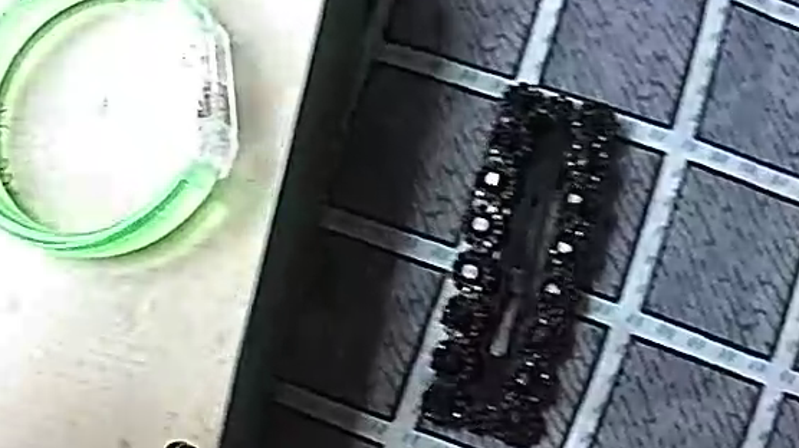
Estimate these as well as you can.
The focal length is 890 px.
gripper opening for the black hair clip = 3.0cm.
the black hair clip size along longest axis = 8.1cm.
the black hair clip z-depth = 19.5cm.
